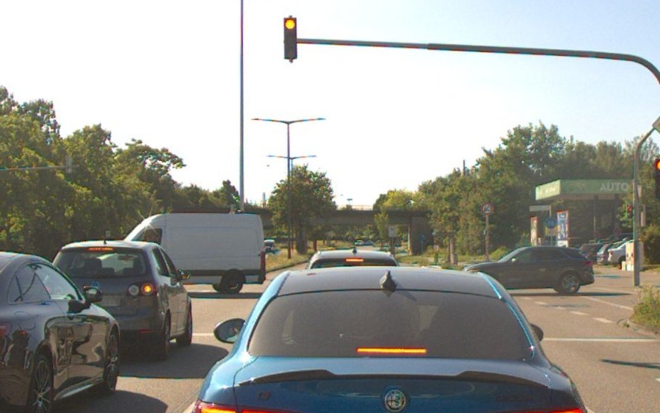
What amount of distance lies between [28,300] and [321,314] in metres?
5.48

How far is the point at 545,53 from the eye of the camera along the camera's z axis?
24.7 metres

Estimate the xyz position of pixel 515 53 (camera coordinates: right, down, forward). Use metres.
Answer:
(3.86, -3.03, 24.66)

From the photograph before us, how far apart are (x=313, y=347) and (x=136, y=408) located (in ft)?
21.9

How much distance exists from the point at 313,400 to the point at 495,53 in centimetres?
2084

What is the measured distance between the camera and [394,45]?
24755mm

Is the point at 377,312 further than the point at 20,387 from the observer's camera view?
No

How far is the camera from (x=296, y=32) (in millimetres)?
24526

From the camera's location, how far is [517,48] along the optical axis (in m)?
24.7

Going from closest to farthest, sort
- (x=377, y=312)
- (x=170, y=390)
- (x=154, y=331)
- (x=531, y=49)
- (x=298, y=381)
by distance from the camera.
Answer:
(x=298, y=381) < (x=377, y=312) < (x=170, y=390) < (x=154, y=331) < (x=531, y=49)

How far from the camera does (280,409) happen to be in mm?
4636

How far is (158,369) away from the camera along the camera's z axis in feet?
49.7

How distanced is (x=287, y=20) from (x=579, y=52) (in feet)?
20.1

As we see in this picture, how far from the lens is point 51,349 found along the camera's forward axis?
969 cm

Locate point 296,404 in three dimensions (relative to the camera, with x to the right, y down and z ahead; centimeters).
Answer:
(-13, 72, 454)

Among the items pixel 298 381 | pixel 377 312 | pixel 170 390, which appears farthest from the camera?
pixel 170 390

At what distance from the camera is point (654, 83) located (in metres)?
24.3

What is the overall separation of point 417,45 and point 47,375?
16347 millimetres

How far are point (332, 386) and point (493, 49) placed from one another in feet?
68.2

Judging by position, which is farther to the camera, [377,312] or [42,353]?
[42,353]

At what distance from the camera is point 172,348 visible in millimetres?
16547

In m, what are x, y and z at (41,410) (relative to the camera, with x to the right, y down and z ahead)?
(-2.27, 1.53, 9.43)

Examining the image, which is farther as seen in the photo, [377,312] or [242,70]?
[242,70]
